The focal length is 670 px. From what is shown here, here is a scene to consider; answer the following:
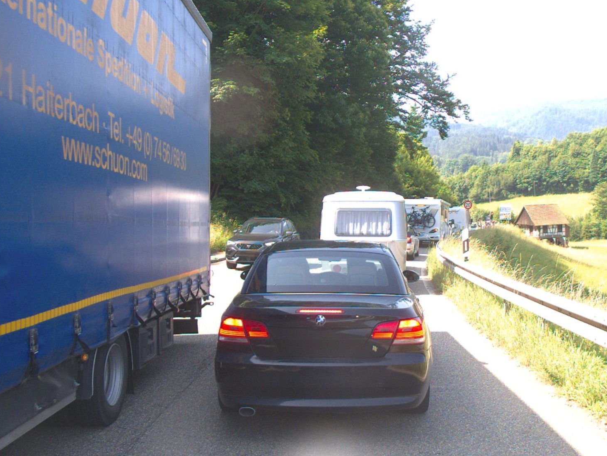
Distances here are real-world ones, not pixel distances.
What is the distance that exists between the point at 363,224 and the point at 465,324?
4939 millimetres

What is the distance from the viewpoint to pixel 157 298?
626 centimetres

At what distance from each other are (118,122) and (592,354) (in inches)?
189

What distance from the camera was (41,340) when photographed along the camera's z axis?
3.77 m

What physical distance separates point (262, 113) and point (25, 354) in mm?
31235

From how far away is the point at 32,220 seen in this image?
373 cm

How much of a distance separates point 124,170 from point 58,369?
62.5 inches

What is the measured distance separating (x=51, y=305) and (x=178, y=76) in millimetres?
3740

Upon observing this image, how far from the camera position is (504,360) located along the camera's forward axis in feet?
24.8

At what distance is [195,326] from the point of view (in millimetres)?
9269

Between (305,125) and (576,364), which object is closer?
(576,364)

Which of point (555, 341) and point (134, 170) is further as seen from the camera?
point (555, 341)

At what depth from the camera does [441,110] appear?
7108cm

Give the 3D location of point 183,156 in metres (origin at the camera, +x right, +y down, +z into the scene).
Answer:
(-1.29, -0.73, 7.33)

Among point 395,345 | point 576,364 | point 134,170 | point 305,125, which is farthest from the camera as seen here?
point 305,125

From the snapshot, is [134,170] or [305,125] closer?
[134,170]

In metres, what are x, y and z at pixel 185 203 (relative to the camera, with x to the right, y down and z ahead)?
(-1.30, -0.26, 7.52)

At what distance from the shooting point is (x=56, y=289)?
4084 millimetres

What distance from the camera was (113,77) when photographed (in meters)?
5.04

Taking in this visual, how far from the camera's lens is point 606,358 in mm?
6106

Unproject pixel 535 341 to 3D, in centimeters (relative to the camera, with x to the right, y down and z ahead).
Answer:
(261, 122, 740)

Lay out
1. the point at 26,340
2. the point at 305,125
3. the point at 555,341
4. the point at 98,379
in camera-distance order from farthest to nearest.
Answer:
1. the point at 305,125
2. the point at 555,341
3. the point at 98,379
4. the point at 26,340

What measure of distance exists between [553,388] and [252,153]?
104 feet
